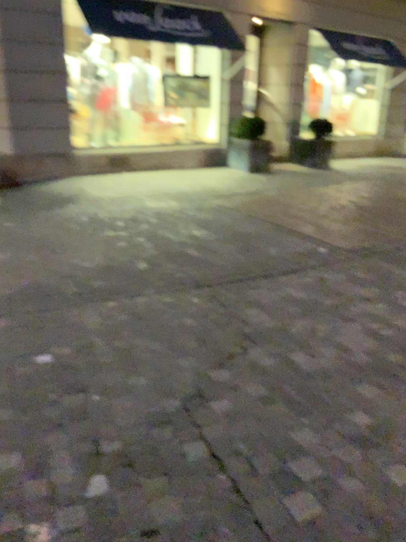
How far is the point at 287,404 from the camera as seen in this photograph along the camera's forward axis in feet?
6.83

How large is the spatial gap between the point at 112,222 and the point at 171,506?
370cm

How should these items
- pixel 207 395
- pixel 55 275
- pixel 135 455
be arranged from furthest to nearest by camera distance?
pixel 55 275 → pixel 207 395 → pixel 135 455

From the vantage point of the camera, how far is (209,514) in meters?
1.51

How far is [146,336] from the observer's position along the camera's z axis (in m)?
2.65

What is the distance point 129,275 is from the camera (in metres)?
3.55

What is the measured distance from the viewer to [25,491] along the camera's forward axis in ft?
5.21

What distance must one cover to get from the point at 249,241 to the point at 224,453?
2915 mm

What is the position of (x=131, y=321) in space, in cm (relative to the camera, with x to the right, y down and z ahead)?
(-44, 35, 282)

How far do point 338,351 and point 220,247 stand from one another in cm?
195

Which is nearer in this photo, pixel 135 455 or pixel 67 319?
pixel 135 455

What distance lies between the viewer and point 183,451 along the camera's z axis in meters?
1.79

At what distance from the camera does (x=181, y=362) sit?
2.40 m

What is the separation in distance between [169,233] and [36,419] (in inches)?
115

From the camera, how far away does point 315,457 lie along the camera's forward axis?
5.80 feet

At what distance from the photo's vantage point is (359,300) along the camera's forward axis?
3250mm

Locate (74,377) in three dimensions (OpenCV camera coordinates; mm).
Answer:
(-626, 546, 2236)

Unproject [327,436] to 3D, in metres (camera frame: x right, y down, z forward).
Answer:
(0.52, 0.70, 1.88)

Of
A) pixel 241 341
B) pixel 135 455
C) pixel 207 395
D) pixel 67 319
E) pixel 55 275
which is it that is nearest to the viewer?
pixel 135 455

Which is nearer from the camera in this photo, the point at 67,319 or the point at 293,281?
the point at 67,319

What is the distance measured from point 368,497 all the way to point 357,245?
323cm

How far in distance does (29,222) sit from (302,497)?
4052 mm

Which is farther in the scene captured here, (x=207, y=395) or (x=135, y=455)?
(x=207, y=395)
